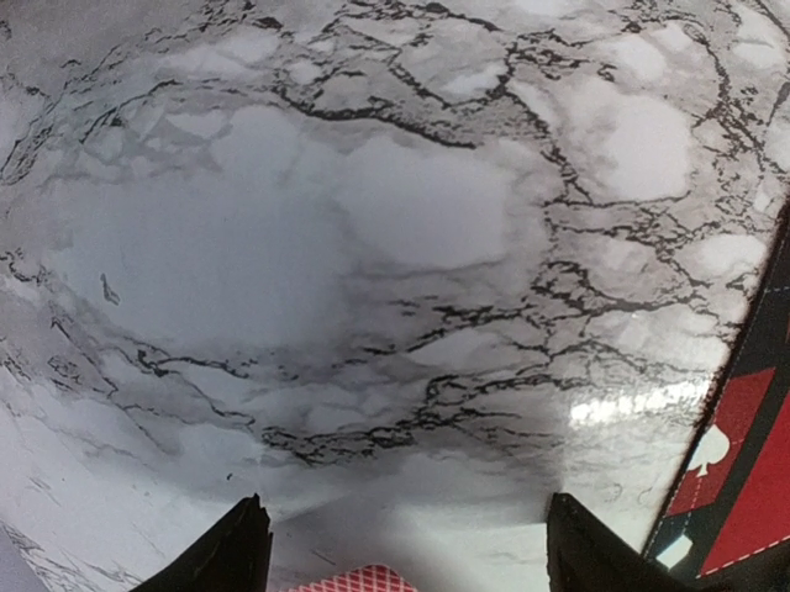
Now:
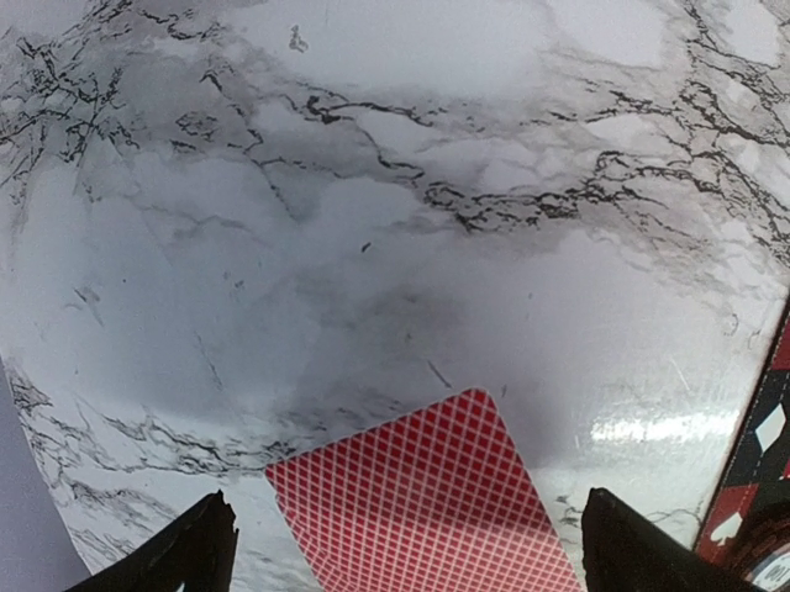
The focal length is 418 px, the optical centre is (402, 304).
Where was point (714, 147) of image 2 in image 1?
[582, 337]
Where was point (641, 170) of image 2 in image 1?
[482, 388]
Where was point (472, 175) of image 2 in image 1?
[298, 420]
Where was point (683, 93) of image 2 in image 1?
[537, 282]
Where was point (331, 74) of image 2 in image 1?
[147, 328]
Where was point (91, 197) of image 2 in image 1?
[13, 412]
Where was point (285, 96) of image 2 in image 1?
[119, 349]
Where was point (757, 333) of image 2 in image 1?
[648, 490]
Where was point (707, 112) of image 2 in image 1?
[573, 297]
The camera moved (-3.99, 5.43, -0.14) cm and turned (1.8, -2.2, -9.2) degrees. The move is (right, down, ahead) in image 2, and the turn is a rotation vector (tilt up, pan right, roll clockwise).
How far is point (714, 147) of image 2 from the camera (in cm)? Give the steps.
Match in image 1: (582, 337)
Lens distortion: too large to triangulate
Depth ≈ 7.9 cm
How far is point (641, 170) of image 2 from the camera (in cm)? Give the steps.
Match in image 1: (482, 388)
Lens distortion: too large to triangulate
Depth ≈ 8.4 cm
